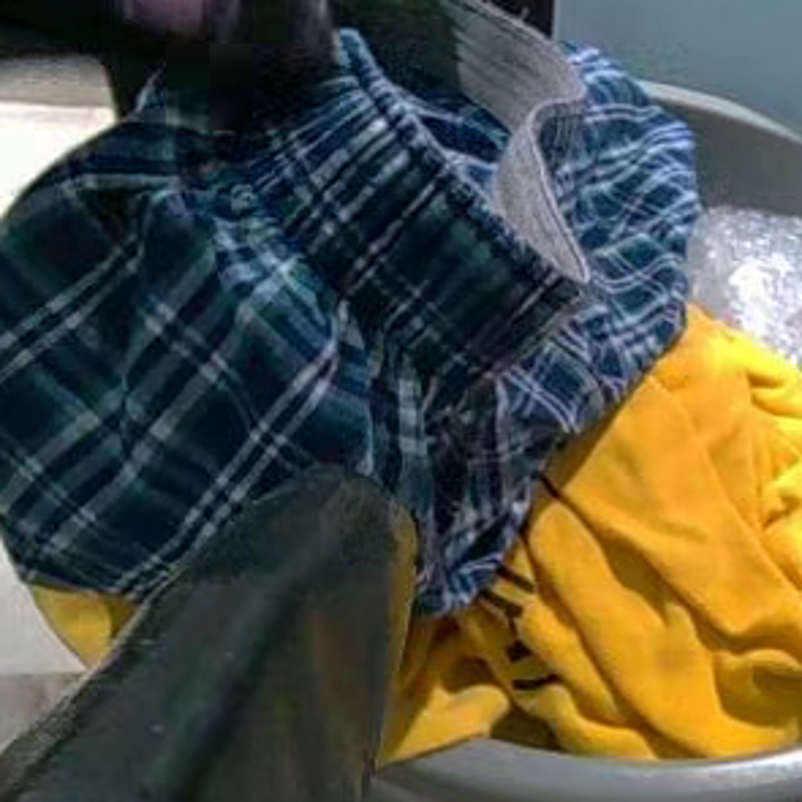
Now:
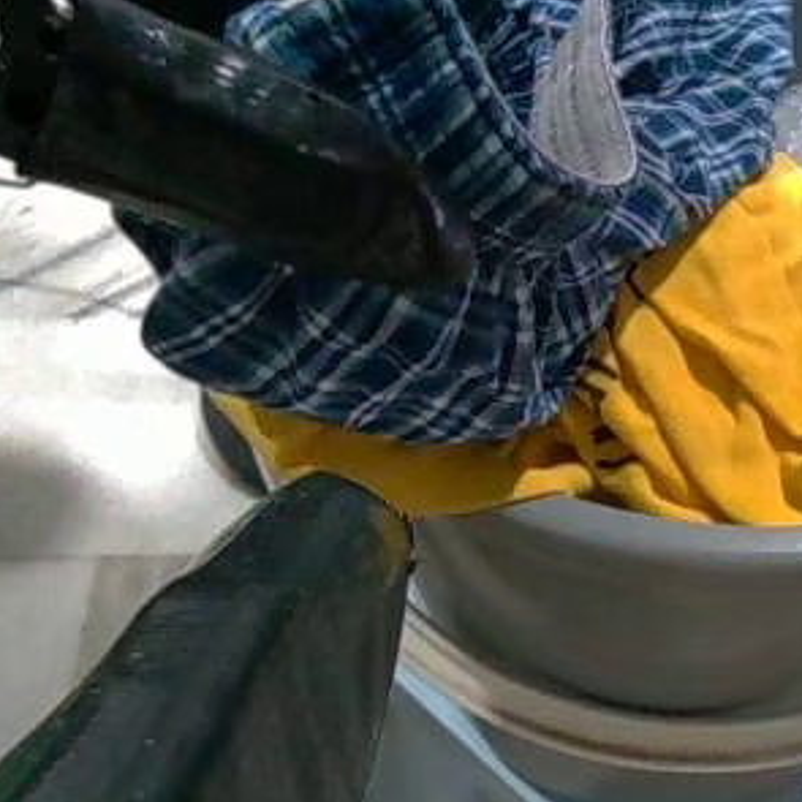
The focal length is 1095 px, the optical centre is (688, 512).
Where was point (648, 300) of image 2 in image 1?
[564, 498]
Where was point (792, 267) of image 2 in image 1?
[715, 445]
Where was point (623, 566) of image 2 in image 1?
out of view
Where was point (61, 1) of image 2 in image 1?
moved
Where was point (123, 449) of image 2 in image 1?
out of view
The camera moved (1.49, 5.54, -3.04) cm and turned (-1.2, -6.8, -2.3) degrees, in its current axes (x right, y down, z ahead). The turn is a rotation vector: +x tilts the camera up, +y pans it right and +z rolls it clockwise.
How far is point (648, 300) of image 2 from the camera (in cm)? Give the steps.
In image 1: (564, 498)
Lens distortion: small
Corrected for the turn = (564, 498) rotated by (1.2, 6.8, 2.3) degrees = (696, 473)
Shift in y = 473 − 300 = 173 px
Pixels from centre = 473 − 512 = -39 px
Depth = (focal length × move down − pixels from centre × move ahead) ÷ shift = (1095 × 5.54 − (-39) × (-3.04)) ÷ 173 = (6066.3 − 118.56) ÷ 173 = 5947.74 ÷ 173 = 34.4 cm
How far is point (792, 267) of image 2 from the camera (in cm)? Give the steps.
In image 1: (715, 445)
Lens distortion: small
Corrected for the turn = (715, 445) rotated by (1.2, 6.8, 2.3) degrees = (849, 425)
Shift in y = 425 − 267 = 158 px
Pixels from centre = 425 − 512 = -87 px
Depth = (focal length × move down − pixels from centre × move ahead) ÷ shift = (1095 × 5.54 − (-87) × (-3.04)) ÷ 158 = (6066.3 − 264.48) ÷ 158 = 5801.82 ÷ 158 = 36.7 cm
